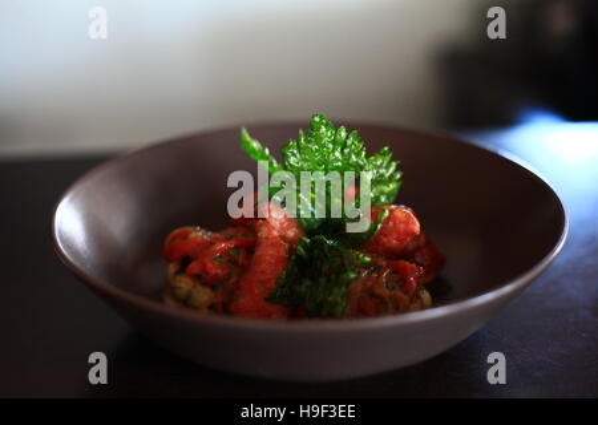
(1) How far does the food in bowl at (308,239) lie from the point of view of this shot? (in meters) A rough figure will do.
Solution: 0.47
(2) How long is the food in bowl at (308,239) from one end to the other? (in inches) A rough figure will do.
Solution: 4
